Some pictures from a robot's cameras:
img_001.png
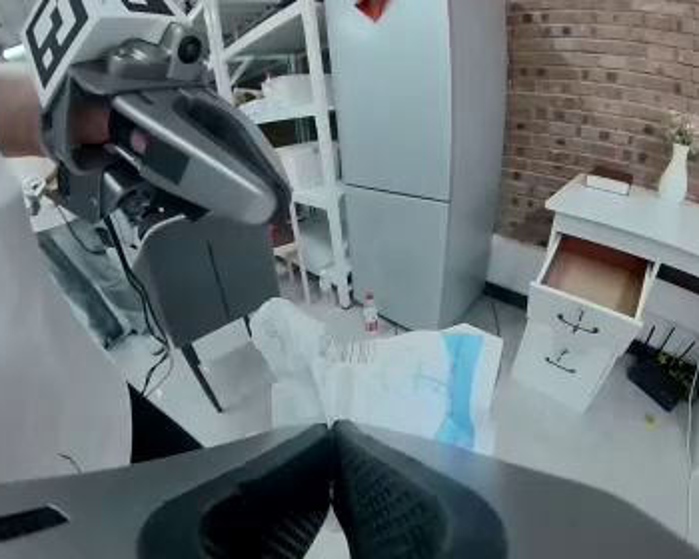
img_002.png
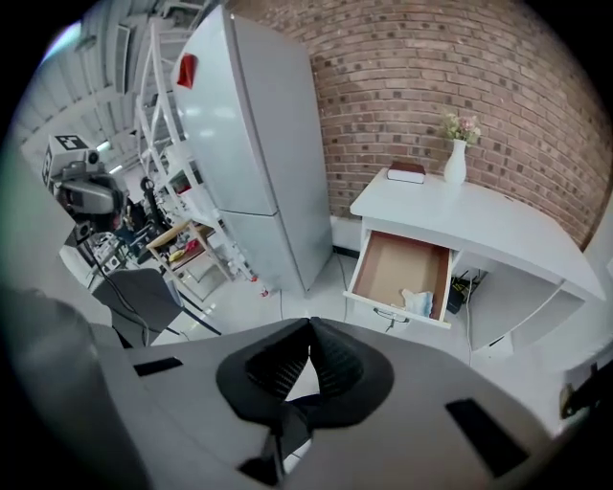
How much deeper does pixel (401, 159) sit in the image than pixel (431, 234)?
roughly 14.0in

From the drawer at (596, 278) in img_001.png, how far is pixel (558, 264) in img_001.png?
roughly 5.5in

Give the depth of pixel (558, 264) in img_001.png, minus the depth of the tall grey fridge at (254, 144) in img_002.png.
20.4in

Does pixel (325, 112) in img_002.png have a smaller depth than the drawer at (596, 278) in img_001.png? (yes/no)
yes

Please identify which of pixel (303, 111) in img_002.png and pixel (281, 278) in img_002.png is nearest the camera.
pixel (303, 111) in img_002.png

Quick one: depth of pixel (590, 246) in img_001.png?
roughly 36.0in

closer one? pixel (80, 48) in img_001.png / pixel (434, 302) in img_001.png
pixel (80, 48) in img_001.png

